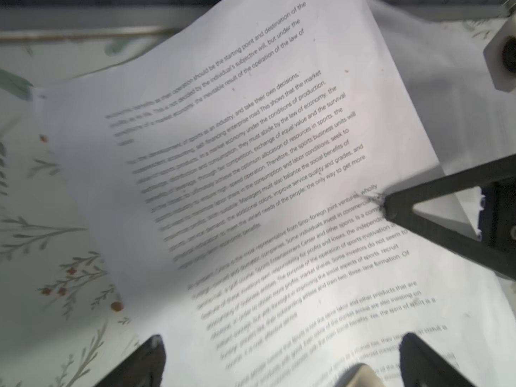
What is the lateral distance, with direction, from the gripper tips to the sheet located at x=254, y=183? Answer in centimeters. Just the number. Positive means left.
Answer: 1.7
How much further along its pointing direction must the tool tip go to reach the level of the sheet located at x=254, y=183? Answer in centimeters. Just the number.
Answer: 9.7
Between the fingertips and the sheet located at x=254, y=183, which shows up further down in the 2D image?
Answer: the fingertips
